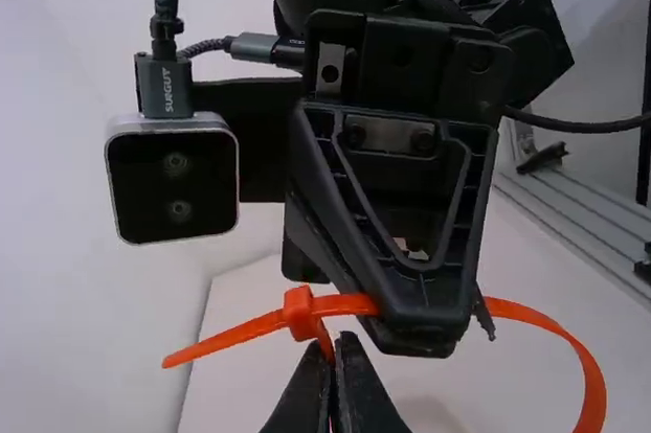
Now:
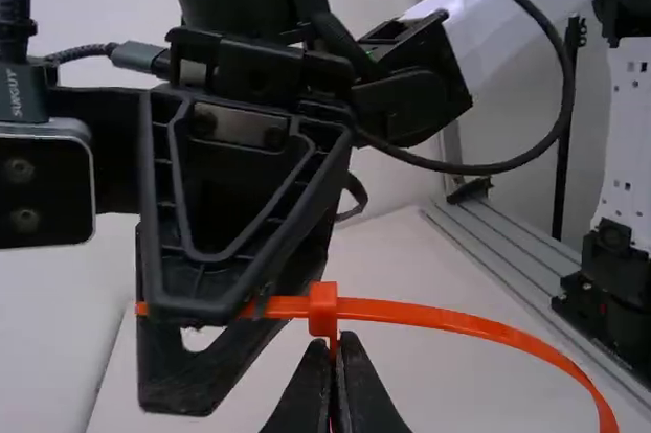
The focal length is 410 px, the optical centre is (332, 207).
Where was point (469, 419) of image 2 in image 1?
[549, 385]
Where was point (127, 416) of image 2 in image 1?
[223, 379]
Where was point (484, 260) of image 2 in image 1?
[560, 230]
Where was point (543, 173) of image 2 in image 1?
[625, 136]
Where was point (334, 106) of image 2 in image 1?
moved
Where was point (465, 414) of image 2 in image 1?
[544, 380]
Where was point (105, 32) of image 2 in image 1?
hidden
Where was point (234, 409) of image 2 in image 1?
hidden
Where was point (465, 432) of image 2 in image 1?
[545, 396]
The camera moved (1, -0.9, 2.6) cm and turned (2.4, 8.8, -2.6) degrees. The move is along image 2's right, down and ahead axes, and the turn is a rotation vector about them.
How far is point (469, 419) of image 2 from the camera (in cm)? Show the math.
In image 1: (549, 385)
Lens distortion: small
Corrected for the turn = (549, 385) rotated by (-2.4, -8.8, 2.6) degrees = (469, 401)
Shift in y = 401 - 419 = -18 px
Pixels from centre = 401 - 207 = 194 px
Depth = (focal length * move down - pixels from centre * move ahead) / shift = (410 * (-0.9) - 194 * 2.6) / (-18) = (-369 - 504.4) / (-18) = -873.4 / (-18) = 48.5 cm
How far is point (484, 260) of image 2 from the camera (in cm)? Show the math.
In image 1: (560, 230)
Lens distortion: small
Corrected for the turn = (560, 230) rotated by (-2.4, -8.8, 2.6) degrees = (483, 253)
Shift in y = 253 - 260 = -7 px, too small to triangulate
Depth ~ 70.0 cm
